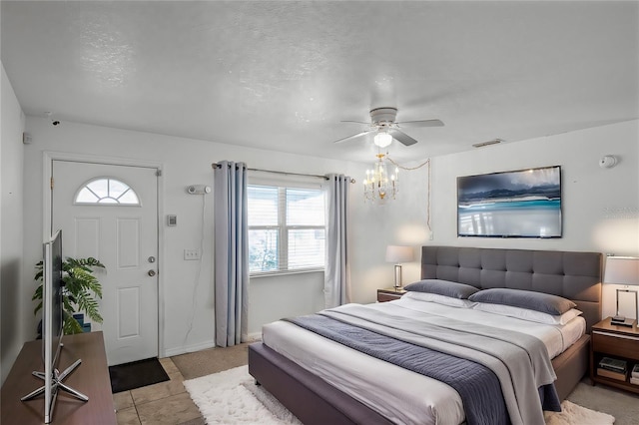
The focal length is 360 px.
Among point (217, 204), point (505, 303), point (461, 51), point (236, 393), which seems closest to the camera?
point (461, 51)

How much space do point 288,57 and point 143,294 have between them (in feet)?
9.91

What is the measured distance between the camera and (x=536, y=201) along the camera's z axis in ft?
13.4

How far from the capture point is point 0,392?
5.96 ft

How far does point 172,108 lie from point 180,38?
1268 millimetres

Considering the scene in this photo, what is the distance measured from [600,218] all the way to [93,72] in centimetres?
458

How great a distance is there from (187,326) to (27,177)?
7.05ft

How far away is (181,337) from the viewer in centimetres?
410

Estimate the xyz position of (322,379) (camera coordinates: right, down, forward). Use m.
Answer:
(0.02, 1.15, 2.50)

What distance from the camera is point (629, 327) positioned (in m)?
3.20

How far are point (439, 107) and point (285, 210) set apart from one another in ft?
8.36

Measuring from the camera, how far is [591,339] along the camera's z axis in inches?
129

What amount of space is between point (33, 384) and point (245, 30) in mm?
2160

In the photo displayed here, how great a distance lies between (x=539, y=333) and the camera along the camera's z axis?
2.98m

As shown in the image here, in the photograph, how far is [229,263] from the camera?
4316 millimetres

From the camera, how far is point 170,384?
3.30 m

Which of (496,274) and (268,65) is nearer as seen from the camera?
(268,65)

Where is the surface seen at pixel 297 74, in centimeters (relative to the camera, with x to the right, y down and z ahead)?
(-15, -91, 241)

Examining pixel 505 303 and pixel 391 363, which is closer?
pixel 391 363

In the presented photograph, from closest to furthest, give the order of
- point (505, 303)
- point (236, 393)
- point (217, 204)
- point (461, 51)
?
point (461, 51) → point (236, 393) → point (505, 303) → point (217, 204)

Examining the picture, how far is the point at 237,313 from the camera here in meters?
4.36

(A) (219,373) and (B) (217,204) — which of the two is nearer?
(A) (219,373)

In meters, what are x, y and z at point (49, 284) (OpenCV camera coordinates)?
(-1.14, 0.30, 1.53)
